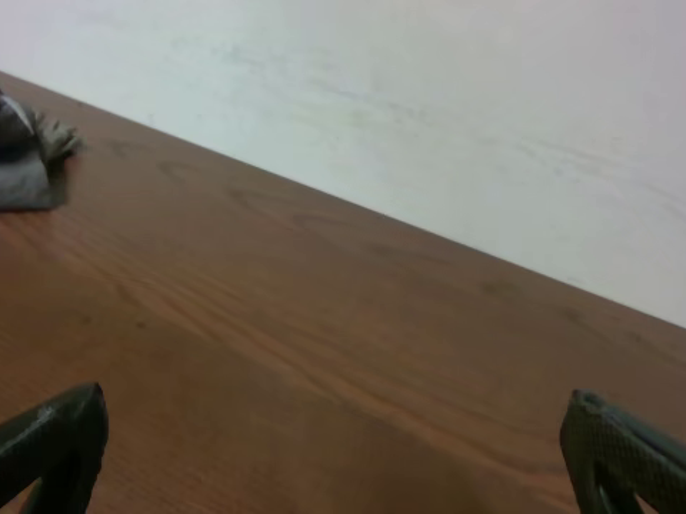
Input: Using depth, how far is pixel x=610, y=169 from the white wall located at x=455, y=99? A rough figure will do.
Output: 19 cm
Input: Using depth, how far is pixel x=605, y=444 from pixel x=107, y=383? A rough figure will do.
Output: 30 cm
Input: Using depth, how far is pixel x=680, y=490 from pixel x=603, y=59? A rough figure will do.
Output: 54 cm
Input: Using depth, how far is pixel x=558, y=449 from pixel x=290, y=287? A rough figure will do.
Output: 26 cm
Input: Looking at this photo, what's the depth of the white wall located at x=455, y=99? A rough figure will do.
Output: 56 cm
